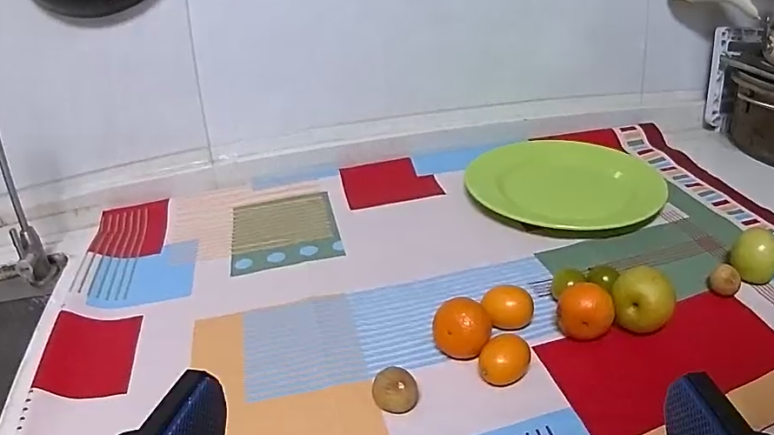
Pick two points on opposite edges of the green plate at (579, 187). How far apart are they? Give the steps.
Physical span: about 21.8 cm
Edge pixels: (464, 176), (666, 194)
Span in pixels = sqrt((666 - 464)^2 + (194 - 176)^2) = 203 px
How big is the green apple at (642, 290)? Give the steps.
Physical span: about 4.8 cm
Edge pixels: (639, 266), (649, 333)
Span in pixels = sqrt((649 - 639)^2 + (333 - 266)^2) = 68 px
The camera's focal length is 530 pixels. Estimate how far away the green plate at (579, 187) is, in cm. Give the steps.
Distance from the camera = focal length * physical span / span in pixels = 530 * 21.8 / 203 = 56.9 cm
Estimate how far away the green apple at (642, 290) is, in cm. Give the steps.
Distance from the camera = focal length * physical span / span in pixels = 530 * 4.8 / 68 = 37.4 cm
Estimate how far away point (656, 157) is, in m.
0.659
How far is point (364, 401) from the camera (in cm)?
32.5
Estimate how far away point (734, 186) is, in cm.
59.1
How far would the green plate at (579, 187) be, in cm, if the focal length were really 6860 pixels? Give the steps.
Distance from the camera = focal length * physical span / span in pixels = 6860 * 21.8 / 203 = 736.7 cm
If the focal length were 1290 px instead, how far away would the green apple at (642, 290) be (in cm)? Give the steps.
Distance from the camera = focal length * physical span / span in pixels = 1290 * 4.8 / 68 = 91.1 cm
